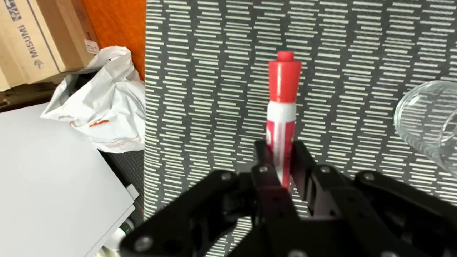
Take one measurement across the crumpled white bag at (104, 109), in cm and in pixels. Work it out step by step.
Actual span ≈ 28.6 cm
Edges: (89, 138), (132, 61)
Span in the image = √((132 − 89)² + (138 − 61)²) = 88 px
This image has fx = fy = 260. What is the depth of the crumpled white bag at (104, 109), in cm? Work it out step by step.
Distance = focal length × actual span / span in the image = 260 × 28.6 / 88 = 84.5 cm
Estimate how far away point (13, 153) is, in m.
0.678
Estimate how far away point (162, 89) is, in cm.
33.1
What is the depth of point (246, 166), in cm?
34.4
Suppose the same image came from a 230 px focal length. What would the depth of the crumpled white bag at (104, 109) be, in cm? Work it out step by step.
Distance = focal length × actual span / span in the image = 230 × 28.6 / 88 = 74.8 cm
